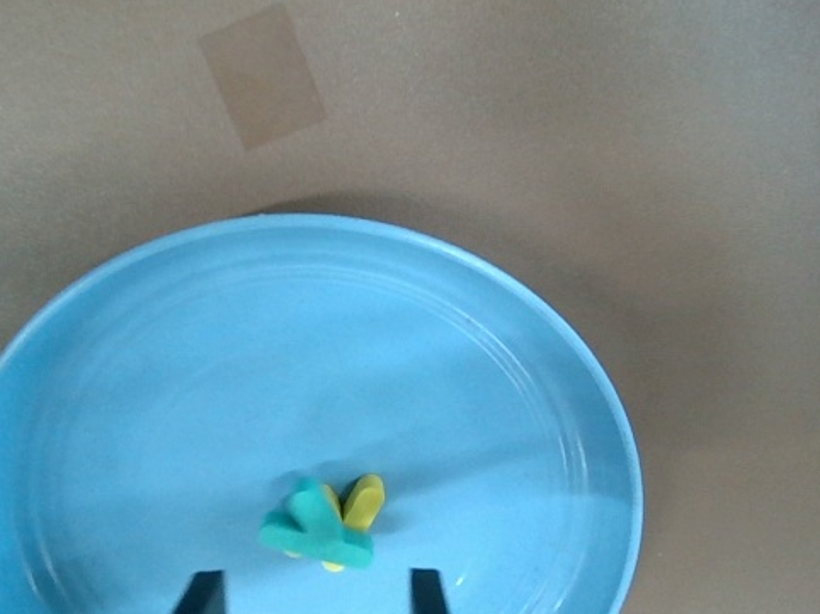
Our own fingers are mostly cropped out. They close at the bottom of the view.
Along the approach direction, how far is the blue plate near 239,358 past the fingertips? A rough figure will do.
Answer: 3 cm.
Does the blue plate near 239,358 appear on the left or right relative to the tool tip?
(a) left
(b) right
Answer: a
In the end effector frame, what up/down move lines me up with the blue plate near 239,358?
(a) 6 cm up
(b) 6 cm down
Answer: a
